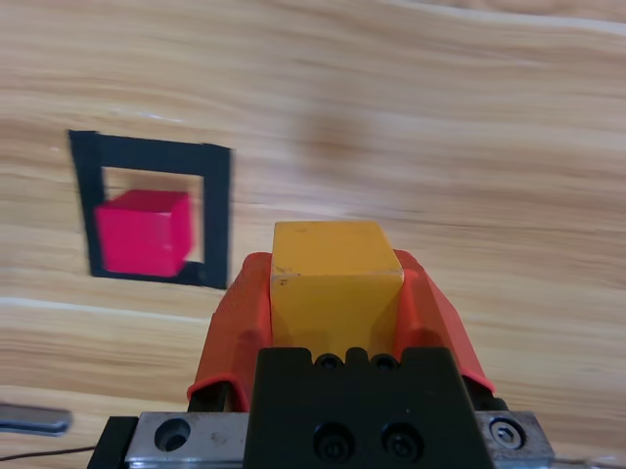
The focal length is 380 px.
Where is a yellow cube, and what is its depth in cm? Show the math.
Location: (337, 277)
Endpoints: (271, 291), (399, 289)
Apparent size = sqrt((399 - 271)**2 + (291 - 289)**2) = 128 px
True size ~ 3.9 cm
Distance = focal length * true size / apparent size = 380 * 3.9 / 128 = 11.6 cm
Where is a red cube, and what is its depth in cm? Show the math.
Location: (144, 225)
Endpoints: (99, 233), (191, 233)
Apparent size = 191 - 99 = 92 px
True size ~ 5.3 cm
Distance = focal length * true size / apparent size = 380 * 5.3 / 92 = 21.9 cm
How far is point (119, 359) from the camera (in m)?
0.308
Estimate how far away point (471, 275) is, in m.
0.265
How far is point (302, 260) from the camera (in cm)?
12.3
